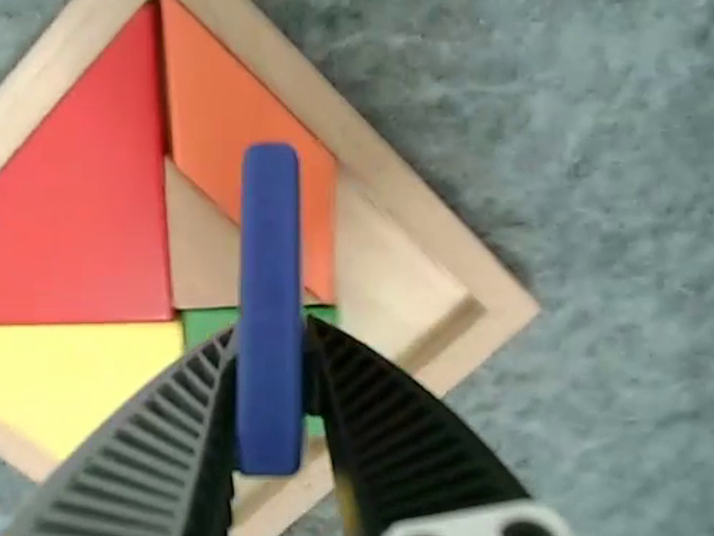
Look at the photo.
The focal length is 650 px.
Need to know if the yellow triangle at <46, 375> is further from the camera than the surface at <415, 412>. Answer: yep
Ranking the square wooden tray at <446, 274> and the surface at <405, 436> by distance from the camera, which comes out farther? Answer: The square wooden tray at <446, 274> is more distant.
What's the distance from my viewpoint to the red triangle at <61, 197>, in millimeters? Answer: It's roughly 133 millimeters from the lens.
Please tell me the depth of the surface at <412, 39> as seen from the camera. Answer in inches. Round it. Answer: 5 inches from the camera.
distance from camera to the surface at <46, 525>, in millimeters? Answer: That's 76 millimeters.
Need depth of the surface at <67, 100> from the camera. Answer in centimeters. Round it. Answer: 13 centimeters from the camera.
